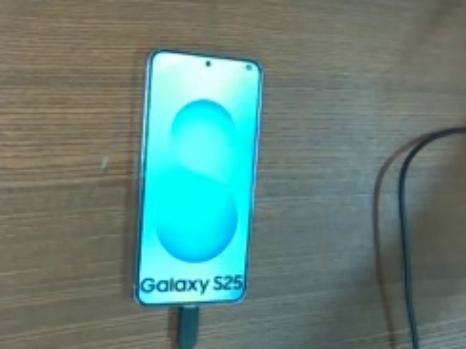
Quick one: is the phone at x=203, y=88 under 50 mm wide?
No

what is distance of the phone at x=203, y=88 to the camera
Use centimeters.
About 35.5 cm

